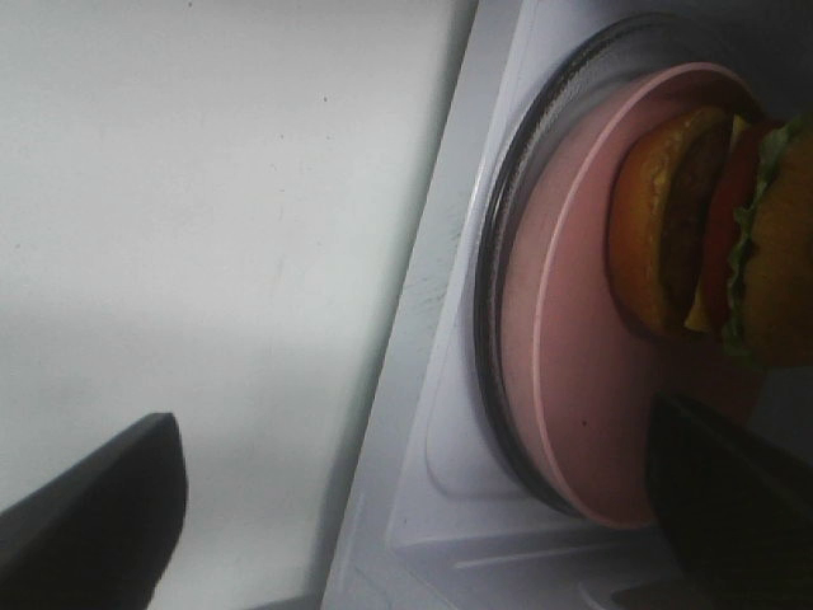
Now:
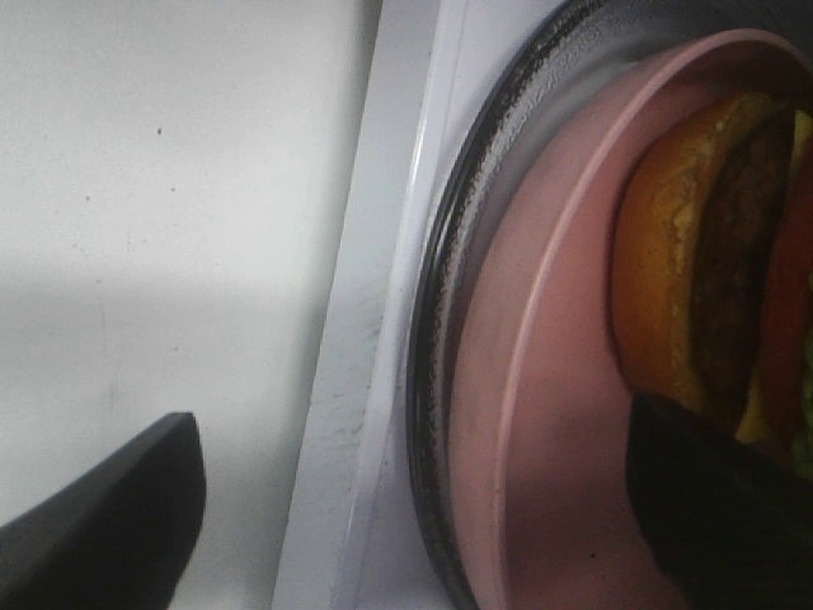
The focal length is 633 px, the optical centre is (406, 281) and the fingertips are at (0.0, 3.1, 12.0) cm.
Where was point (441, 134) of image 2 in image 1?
[507, 114]
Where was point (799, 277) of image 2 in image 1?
[730, 211]
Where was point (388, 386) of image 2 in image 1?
[463, 270]
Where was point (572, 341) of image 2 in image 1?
[579, 262]
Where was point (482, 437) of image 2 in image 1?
[527, 289]
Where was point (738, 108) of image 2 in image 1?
[700, 114]
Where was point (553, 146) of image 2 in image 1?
[579, 121]
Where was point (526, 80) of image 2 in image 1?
[564, 84]
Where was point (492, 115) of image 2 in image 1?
[542, 103]
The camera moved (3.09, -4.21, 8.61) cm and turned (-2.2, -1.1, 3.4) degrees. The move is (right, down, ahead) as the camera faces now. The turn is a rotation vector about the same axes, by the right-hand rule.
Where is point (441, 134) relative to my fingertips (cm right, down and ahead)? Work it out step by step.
Match in image 1: (507, 114)
Lens distortion: small
Corrected for the turn = (507, 114) rotated by (2.2, 1.1, -3.4) degrees = (510, 81)
Disparity in x = 510 - 441 = 69 px
Pixels from centre = 510 - 406 = 104 px
Depth = (focal length * move right - pixels from centre * move ahead) / disparity = (633 * 3.09 - 104 * 8.61) / 69 = (1955.97 - 895.44) / 69 = 1060.53 / 69 = 15.4 cm
Right of the camera = (x - centre x) * depth / focal length = (441 - 406) * 15.4 / 633 = 0.9 cm
Down from the camera = (y - centre y) * depth / focal length = (134 - 281) * 15.4 / 633 = -3.6 cm
Offset = (right, down, depth) - fingertips = (0.9, -3.6, 15.4) - (0.0, 3.1, 12.0) = (0.9, -6.7, 3.4) cm
If I closed now, would that point be between the fingertips? no
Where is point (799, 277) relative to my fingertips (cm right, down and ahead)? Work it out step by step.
Match in image 1: (730, 211)
Lens distortion: small
Corrected for the turn = (730, 211) rotated by (2.2, 1.1, -3.4) degrees = (742, 166)
Disparity in y = 166 - 277 = -111 px
Pixels from centre = 166 - 281 = -115 px
Depth = (focal length * move down - pixels from centre * move ahead) / disparity = (633 * (-4.21) - (-115) * 8.61) / (-111) = (-2664.93 - (-990.15)) / (-111) = -1674.78 / (-111) = 15.1 cm
Right of the camera = (x - centre x) * depth / focal length = (799 - 406) * 15.1 / 633 = 9.4 cm
Down from the camera = (y - centre y) * depth / focal length = (277 - 281) * 15.1 / 633 = -0.1 cm
Offset = (right, down, depth) - fingertips = (9.4, -0.1, 15.1) - (0.0, 3.1, 12.0) = (9.4, -3.2, 3.1) cm
If I closed now, would that point be between the fingertips? no
